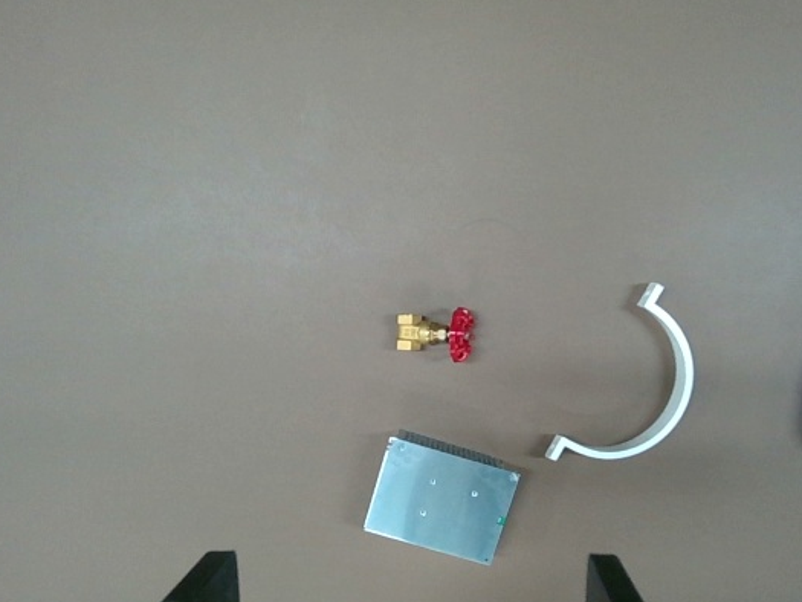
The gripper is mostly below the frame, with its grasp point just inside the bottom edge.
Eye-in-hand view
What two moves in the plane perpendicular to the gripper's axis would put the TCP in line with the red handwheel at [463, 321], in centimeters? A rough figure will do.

You'd move 2 cm to the right and 7 cm up.

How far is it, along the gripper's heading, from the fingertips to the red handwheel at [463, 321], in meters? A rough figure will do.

0.39 m forward.

